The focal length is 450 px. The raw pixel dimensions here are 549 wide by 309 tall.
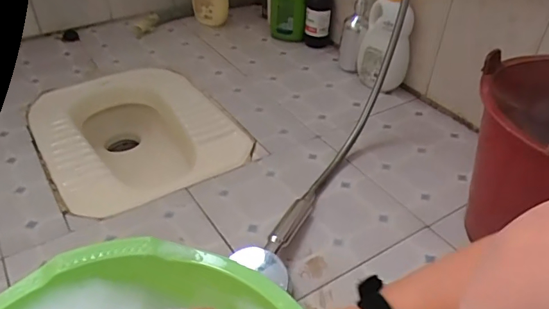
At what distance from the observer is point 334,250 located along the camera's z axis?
0.712 meters

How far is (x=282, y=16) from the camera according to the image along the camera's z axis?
4.096 feet

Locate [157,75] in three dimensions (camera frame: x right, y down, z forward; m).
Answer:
(-0.280, -0.188, 1.090)

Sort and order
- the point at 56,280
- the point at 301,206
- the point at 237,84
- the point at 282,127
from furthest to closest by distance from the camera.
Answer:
the point at 237,84 > the point at 282,127 > the point at 301,206 > the point at 56,280

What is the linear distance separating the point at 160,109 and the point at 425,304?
901mm

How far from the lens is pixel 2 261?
0.681 metres

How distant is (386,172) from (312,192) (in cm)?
16.7

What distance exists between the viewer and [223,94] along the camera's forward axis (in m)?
1.062

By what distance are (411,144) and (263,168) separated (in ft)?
1.053

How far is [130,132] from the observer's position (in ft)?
3.737

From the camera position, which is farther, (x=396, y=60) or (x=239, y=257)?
(x=396, y=60)

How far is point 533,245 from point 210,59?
107.2 cm

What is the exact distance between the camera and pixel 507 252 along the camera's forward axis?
19.8 cm

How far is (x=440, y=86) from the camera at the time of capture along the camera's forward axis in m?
0.985

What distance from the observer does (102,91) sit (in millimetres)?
1076

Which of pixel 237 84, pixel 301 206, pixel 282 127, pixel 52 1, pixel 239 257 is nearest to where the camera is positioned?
pixel 239 257

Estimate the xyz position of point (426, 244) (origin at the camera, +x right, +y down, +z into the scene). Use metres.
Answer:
(0.241, 0.143, 0.722)

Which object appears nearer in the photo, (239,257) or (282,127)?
(239,257)

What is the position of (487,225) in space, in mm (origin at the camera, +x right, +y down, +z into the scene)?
(322, 108, 688)

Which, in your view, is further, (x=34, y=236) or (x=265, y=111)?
(x=265, y=111)

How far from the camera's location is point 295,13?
4.047 ft

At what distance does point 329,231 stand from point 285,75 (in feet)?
1.669

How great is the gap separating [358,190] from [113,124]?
2.091 ft
